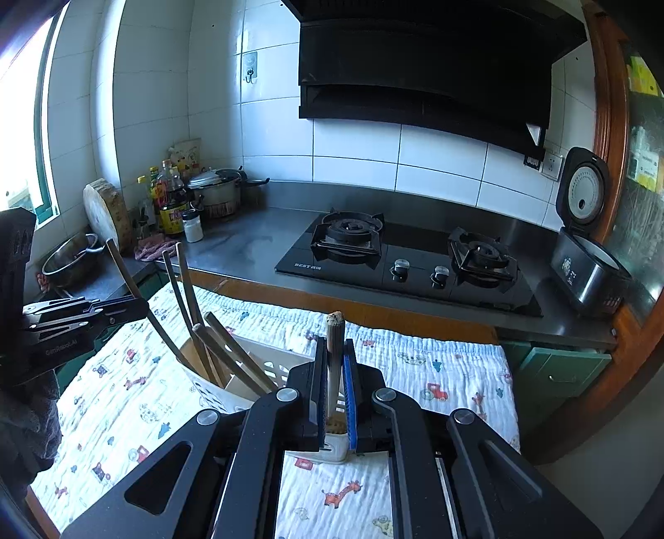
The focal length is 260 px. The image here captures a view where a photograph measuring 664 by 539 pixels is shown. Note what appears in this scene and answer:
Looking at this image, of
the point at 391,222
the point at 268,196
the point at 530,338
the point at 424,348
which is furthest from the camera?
the point at 268,196

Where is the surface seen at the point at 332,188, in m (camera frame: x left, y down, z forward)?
(-0.005, -0.364, 0.949)

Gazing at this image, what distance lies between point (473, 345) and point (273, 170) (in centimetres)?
96.6

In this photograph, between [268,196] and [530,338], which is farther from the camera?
[268,196]

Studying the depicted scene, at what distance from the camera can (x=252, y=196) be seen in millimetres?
1045

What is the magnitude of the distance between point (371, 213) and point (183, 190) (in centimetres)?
72.3

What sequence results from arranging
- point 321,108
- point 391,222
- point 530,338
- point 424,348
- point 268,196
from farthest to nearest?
1. point 268,196
2. point 391,222
3. point 321,108
4. point 530,338
5. point 424,348

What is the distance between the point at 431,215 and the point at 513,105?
54.1 centimetres

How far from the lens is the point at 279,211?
3.312 ft

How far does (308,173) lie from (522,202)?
87.4cm

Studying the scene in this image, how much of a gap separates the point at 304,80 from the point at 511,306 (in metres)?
0.948

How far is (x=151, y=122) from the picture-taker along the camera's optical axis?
2.364ft

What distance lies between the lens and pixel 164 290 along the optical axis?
54.2 centimetres

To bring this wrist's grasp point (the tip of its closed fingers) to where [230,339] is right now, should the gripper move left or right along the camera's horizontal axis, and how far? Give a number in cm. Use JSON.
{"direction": "left", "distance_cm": 7.3}

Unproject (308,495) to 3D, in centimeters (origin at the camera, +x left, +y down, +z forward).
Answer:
(2.7, 25.2, 22.3)

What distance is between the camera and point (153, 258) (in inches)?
26.99

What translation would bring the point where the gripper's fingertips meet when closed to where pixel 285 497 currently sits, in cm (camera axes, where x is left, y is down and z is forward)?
(5.5, 21.8, 9.0)

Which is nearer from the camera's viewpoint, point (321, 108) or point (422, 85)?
point (422, 85)

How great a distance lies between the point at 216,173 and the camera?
86.3 centimetres

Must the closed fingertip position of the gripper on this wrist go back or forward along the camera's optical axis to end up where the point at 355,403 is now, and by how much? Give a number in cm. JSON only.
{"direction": "back", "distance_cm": 5.1}

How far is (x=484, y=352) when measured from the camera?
0.408 metres

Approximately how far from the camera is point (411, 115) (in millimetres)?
688

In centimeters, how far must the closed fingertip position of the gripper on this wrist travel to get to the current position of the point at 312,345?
30.9

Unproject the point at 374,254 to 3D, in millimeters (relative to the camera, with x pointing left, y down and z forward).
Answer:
(-124, -81, 727)

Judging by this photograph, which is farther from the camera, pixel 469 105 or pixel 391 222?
pixel 391 222

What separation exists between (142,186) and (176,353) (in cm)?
90.2

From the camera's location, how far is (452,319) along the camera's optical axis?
0.519 meters
